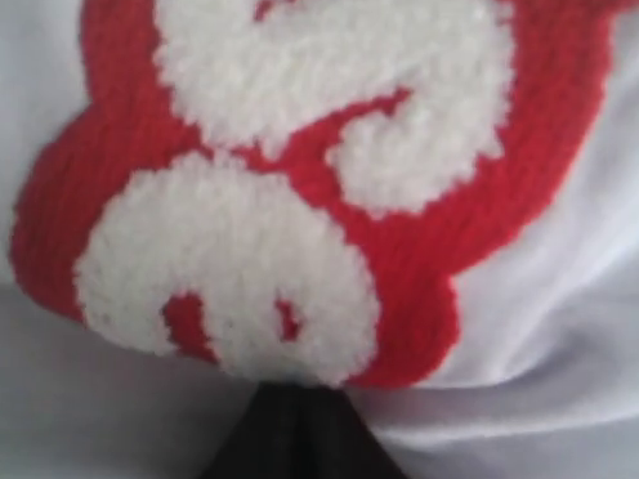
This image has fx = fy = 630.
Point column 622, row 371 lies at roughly 11.4 cm from the camera.
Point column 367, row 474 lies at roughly 8.2 cm from the camera.
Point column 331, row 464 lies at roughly 8.4 cm from the camera.
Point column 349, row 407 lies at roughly 10.0 cm from the camera.
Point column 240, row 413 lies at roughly 11.4 cm from the camera.
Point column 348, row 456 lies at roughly 8.6 cm from the camera.
